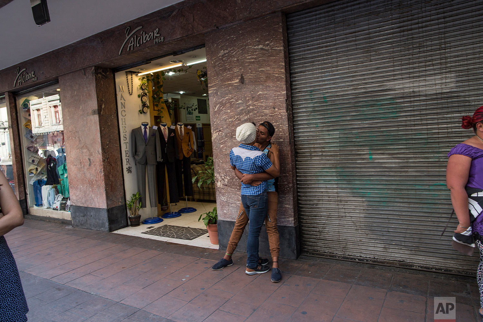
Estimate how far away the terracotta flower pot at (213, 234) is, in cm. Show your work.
Opposite edges: (211, 224), (213, 244)
Physical size ≈ 31.1 cm
Size in the image = sqrt((213 - 211)^2 + (244 - 224)^2) = 20 px
Focal length ≈ 330 px
Depth = focal length * physical size / size in the image = 330 * 31.1 / 20 = 513.1 cm
